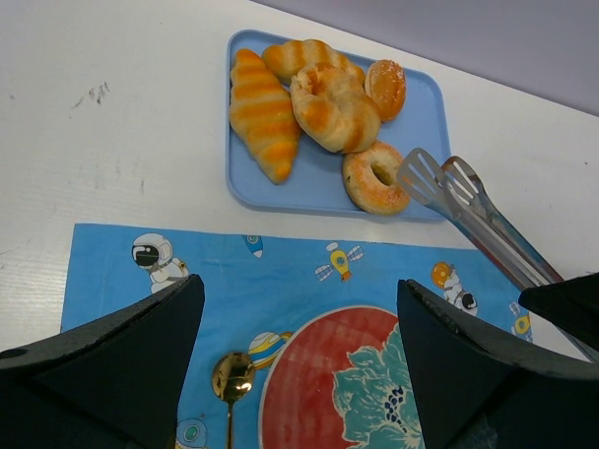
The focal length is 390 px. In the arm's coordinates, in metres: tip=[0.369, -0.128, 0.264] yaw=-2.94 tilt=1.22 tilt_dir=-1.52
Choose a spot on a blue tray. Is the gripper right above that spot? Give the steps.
Blue tray: pixel (313, 189)
Going straight down, the gripper lands at: (210, 328)
Offset right in the picture ~ 0.101 m
Offset up in the picture ~ 0.162 m
Picture right, in the arm's axes = (cos(yaw), sin(yaw)) = (cos(-2.94), sin(-2.94)) = (-0.980, -0.200)
Picture up, in the arm's axes = (-sin(yaw), cos(yaw)) = (0.200, -0.980)
Move = offset right * picture right + offset up * picture up = 0.101 * (-0.980, -0.200) + 0.162 * (0.200, -0.980) = (-0.067, -0.179) m
Target = tip + move = (0.369, -0.128) + (-0.067, -0.179) = (0.302, -0.307) m
Length of the move = sqrt((-0.067)**2 + (-0.179)**2) = 0.191 m
Lined up (within 0.02 m)? 0.191 >= 0.02, so no
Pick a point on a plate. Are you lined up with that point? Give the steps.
Plate: pixel (338, 409)
Going straight down, the gripper lands at: (210, 328)
Offset right in the picture ~ 0.133 m
Offset up in the picture ~ -0.075 m
Picture right, in the arm's axes = (cos(yaw), sin(yaw)) = (cos(-2.94), sin(-2.94)) = (-0.980, -0.200)
Picture up, in the arm's axes = (-sin(yaw), cos(yaw)) = (0.200, -0.980)
Move = offset right * picture right + offset up * picture up = 0.133 * (-0.980, -0.200) + (-0.075) * (0.200, -0.980) = (-0.145, 0.047) m
Target = tip + move = (0.369, -0.128) + (-0.145, 0.047) = (0.224, -0.081) m
Length of the move = sqrt((-0.145)**2 + 0.047**2) = 0.152 m
Lined up (within 0.02 m)? 0.152 >= 0.02, so no
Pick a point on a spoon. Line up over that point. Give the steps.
Spoon: pixel (232, 373)
Going straight down, the gripper lands at: (210, 328)
Offset right in the picture ~ 0.021 m
Offset up in the picture ~ -0.040 m
Picture right, in the arm's axes = (cos(yaw), sin(yaw)) = (cos(-2.94), sin(-2.94)) = (-0.980, -0.200)
Picture up, in the arm's axes = (-sin(yaw), cos(yaw)) = (0.200, -0.980)
Move = offset right * picture right + offset up * picture up = 0.021 * (-0.980, -0.200) + (-0.040) * (0.200, -0.980) = (-0.029, 0.035) m
Target = tip + move = (0.369, -0.128) + (-0.029, 0.035) = (0.340, -0.093) m
Length of the move = sqrt((-0.029)**2 + 0.035**2) = 0.045 m
Lined up already (within 0.02 m)? 0.045 >= 0.02, so no
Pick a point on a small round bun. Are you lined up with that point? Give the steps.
Small round bun: pixel (368, 171)
Going straight down, the gripper lands at: (210, 328)
Offset right in the picture ~ 0.155 m
Offset up in the picture ~ 0.179 m
Picture right, in the arm's axes = (cos(yaw), sin(yaw)) = (cos(-2.94), sin(-2.94)) = (-0.980, -0.200)
Picture up, in the arm's axes = (-sin(yaw), cos(yaw)) = (0.200, -0.980)
Move = offset right * picture right + offset up * picture up = 0.155 * (-0.980, -0.200) + 0.179 * (0.200, -0.980) = (-0.116, -0.206) m
Target = tip + move = (0.369, -0.128) + (-0.116, -0.206) = (0.253, -0.334) m
Length of the move = sqrt((-0.116)**2 + (-0.206)**2) = 0.236 m
Lined up (within 0.02 m)? 0.236 >= 0.02, so no
